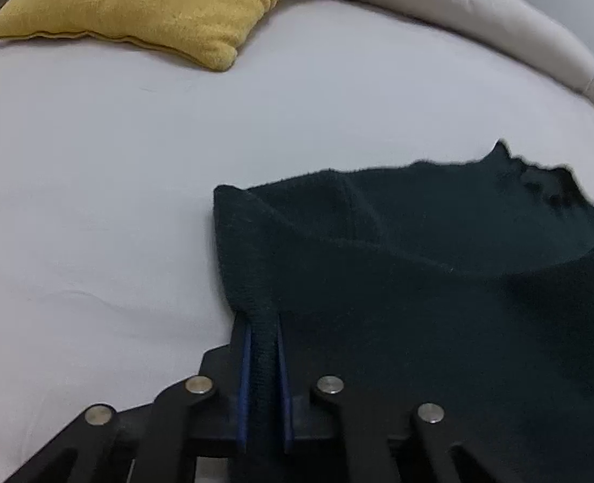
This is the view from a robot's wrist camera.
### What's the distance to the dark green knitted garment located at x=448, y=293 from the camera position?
~14.2cm

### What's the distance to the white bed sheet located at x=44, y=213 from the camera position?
~13.4cm

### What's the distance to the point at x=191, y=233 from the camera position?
~14.5cm

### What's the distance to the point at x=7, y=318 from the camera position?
~9.9cm

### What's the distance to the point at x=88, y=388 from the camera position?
~9.6cm

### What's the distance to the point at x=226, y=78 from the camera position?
~23.5cm

